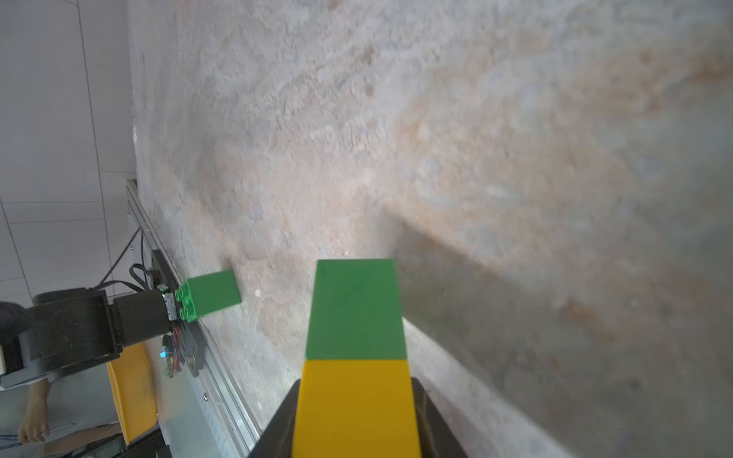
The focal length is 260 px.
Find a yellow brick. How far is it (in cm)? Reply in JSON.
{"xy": [339, 385], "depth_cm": 8.4}
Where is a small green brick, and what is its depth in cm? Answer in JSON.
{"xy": [207, 293], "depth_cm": 22.5}
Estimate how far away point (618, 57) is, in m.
0.067
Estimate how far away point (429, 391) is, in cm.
11.9
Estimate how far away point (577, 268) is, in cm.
7.8
